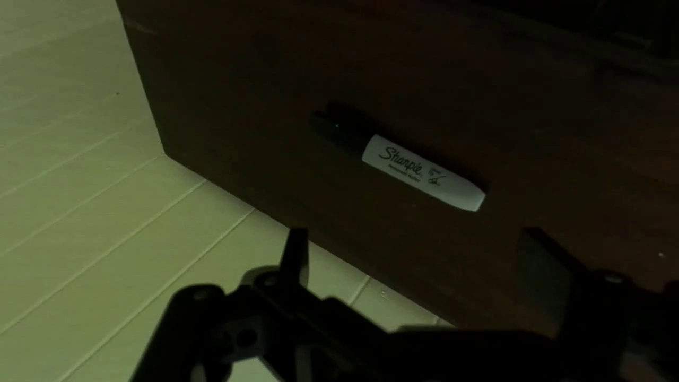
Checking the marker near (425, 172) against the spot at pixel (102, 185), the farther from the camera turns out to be the spot at pixel (102, 185).
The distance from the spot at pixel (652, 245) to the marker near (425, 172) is 137 mm.
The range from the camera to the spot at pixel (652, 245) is 222 mm.
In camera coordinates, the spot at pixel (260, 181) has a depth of 441 mm.
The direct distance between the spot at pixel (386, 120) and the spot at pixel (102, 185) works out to 426 mm.
